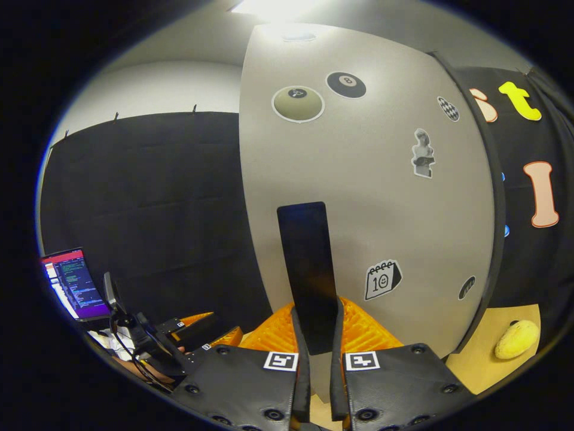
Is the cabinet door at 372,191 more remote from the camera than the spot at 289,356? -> Yep.
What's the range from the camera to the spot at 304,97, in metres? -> Close to 0.145 metres.
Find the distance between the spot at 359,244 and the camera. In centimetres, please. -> The depth is 15.2 centimetres.
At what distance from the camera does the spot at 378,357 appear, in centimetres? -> Around 5.2 centimetres.
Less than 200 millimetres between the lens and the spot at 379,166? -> Yep.
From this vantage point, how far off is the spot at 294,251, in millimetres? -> Somewhere near 112 millimetres.
